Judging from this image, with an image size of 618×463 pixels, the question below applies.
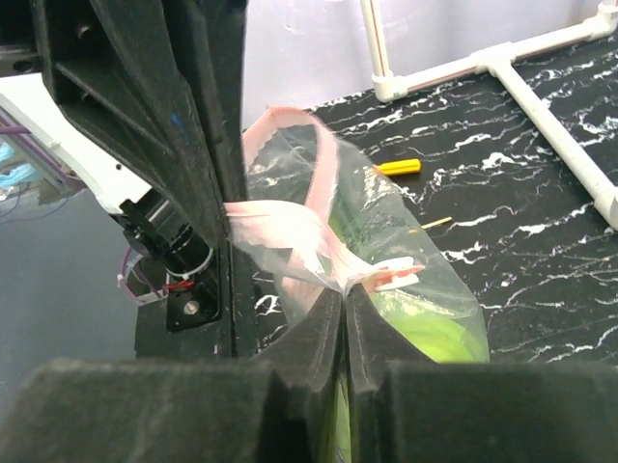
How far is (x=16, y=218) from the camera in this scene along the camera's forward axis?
77.8 centimetres

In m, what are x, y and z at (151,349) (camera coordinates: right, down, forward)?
(-0.188, 0.142, 0.519)

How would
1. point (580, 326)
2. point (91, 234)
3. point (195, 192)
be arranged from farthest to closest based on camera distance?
1. point (91, 234)
2. point (580, 326)
3. point (195, 192)

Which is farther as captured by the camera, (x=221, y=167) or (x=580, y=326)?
(x=580, y=326)

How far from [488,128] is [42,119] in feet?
1.77

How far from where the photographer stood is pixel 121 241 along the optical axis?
661mm

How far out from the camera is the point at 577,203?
18.55 inches

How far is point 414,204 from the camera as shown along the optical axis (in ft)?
1.78

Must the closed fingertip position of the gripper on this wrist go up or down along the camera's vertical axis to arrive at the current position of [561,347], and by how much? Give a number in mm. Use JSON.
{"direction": "down", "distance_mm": 92}

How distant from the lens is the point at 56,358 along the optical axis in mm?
556

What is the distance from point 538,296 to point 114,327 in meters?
0.51

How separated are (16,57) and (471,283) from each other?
1.392 feet

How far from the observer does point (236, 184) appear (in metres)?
0.15

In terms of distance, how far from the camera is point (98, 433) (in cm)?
3.2

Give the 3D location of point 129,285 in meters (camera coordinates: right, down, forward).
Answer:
(-0.241, 0.074, 0.591)

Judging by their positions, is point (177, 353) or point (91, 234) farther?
point (91, 234)

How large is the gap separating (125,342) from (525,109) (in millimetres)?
623

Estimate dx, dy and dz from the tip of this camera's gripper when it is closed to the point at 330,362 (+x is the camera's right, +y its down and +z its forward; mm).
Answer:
(-8, 5, -68)

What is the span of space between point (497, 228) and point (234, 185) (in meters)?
0.42

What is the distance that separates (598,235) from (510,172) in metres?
0.14

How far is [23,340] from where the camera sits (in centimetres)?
59.2

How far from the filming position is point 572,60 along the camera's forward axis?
634 millimetres

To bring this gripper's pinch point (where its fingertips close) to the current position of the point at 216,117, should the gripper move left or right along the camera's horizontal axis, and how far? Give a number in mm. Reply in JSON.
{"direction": "left", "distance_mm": 42}

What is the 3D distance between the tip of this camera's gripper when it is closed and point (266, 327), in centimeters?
36.0

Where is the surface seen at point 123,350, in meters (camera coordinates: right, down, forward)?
(-0.226, 0.146, 0.531)

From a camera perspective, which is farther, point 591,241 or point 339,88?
point 339,88

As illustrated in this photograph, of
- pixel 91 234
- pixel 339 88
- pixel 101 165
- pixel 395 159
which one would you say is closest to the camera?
pixel 101 165
